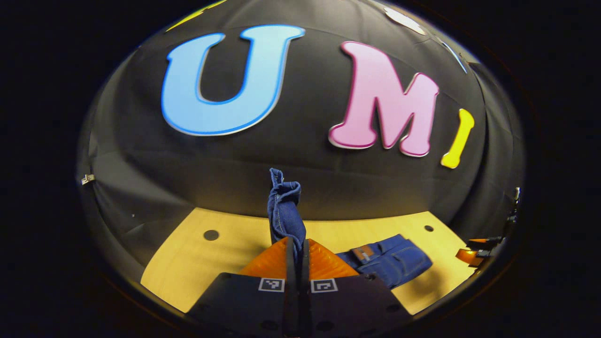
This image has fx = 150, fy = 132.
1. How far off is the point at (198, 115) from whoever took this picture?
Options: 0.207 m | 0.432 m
0.207 m
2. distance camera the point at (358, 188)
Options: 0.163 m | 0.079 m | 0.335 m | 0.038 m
0.335 m
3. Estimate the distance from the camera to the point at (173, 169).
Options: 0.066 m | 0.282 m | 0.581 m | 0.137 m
0.282 m
